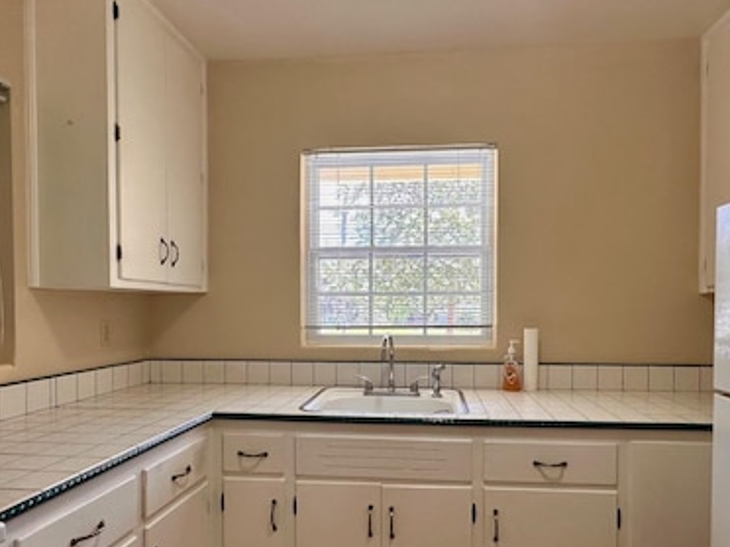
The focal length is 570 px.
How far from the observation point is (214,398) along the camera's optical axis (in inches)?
89.8

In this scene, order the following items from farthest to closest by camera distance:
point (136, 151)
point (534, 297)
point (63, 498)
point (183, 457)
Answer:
point (534, 297) > point (136, 151) > point (183, 457) > point (63, 498)

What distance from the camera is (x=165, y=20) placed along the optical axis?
2359 mm

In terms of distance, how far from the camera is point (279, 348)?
267 centimetres

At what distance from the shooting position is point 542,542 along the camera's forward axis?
6.07 ft

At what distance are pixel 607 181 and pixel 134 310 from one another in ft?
7.26

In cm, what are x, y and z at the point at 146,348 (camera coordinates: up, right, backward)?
(-37, -105, -276)

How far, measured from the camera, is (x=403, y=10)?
225 centimetres

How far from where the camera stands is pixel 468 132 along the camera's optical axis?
2.59 meters

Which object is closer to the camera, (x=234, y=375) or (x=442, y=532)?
(x=442, y=532)

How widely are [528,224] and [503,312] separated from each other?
1.34 ft

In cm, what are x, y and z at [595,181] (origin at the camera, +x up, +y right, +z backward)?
(39, 101, -250)

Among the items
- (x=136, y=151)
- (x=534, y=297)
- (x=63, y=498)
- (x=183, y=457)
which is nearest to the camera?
(x=63, y=498)

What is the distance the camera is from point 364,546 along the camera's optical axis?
1.93m

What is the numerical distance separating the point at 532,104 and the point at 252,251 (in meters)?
1.43

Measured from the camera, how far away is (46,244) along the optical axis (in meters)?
1.99

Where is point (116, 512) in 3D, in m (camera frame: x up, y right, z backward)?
(-0.61, -0.63, -1.43)

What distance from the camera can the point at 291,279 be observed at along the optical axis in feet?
8.79

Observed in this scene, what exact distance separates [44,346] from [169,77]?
1.16 m

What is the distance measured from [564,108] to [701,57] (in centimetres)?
58

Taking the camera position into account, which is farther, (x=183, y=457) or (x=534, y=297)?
(x=534, y=297)

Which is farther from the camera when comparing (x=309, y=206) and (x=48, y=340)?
(x=309, y=206)

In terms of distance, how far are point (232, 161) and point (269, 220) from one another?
33cm
